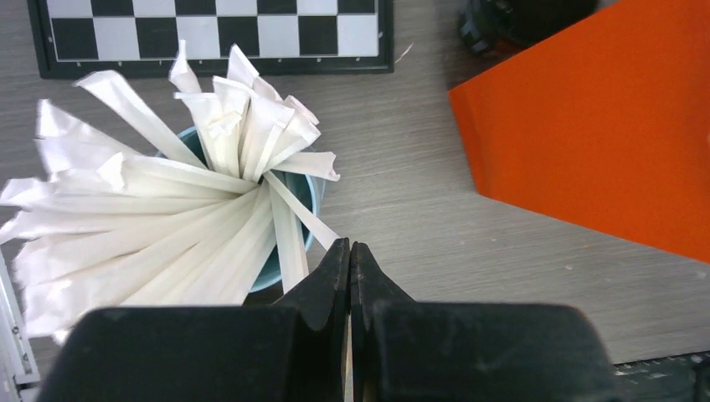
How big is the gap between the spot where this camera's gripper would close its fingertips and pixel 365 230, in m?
0.233

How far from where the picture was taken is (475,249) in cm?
39.2

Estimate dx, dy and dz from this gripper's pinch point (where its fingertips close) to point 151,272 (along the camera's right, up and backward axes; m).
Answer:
(-0.099, -0.017, -0.029)

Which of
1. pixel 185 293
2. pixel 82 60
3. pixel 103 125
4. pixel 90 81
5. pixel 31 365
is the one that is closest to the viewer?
pixel 90 81

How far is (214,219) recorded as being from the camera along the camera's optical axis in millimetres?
221

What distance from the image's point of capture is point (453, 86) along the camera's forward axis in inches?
14.22

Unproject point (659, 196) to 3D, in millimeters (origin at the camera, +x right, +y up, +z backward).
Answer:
(130, 3, -153)

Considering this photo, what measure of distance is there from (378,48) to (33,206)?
0.280 metres

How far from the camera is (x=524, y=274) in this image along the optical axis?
400 mm

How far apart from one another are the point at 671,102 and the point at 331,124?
0.272m

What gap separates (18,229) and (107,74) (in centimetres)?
7.2

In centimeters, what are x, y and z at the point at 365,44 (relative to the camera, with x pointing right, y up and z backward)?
(1.0, 14.5, -33.0)

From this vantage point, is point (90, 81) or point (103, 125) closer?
point (90, 81)

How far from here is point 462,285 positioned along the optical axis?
39.8 cm

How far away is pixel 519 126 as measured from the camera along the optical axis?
0.811ft

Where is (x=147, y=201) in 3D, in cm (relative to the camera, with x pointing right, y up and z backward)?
(-10.9, 0.1, -18.9)

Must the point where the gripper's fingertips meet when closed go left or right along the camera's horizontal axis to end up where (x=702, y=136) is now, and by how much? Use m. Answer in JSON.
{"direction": "right", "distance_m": 0.124}

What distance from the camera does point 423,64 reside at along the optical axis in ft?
1.167

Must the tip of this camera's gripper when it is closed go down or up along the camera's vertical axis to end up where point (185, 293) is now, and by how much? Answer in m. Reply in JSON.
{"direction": "down", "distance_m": 0.029}

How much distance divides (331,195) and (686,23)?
292 mm

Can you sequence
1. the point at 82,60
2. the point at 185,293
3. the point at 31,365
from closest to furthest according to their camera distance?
the point at 185,293, the point at 82,60, the point at 31,365

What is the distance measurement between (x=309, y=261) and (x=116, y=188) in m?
0.243

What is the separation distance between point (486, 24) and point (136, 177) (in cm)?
26.8

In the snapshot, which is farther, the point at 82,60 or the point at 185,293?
the point at 82,60

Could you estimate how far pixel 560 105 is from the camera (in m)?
0.197

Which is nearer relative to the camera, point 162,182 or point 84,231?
point 84,231

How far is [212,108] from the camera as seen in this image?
15.7 centimetres
